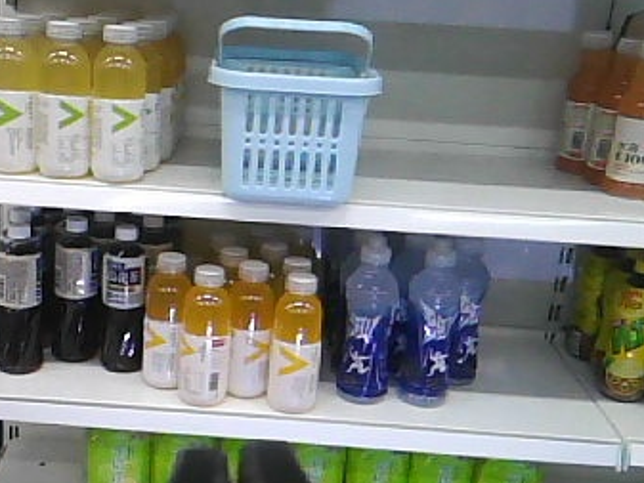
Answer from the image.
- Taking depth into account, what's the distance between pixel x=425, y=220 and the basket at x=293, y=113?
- roughly 0.21 metres
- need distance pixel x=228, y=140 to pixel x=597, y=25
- roughly 0.66 metres
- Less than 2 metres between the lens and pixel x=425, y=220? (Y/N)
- Y
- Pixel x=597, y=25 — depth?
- roughly 1.45 metres
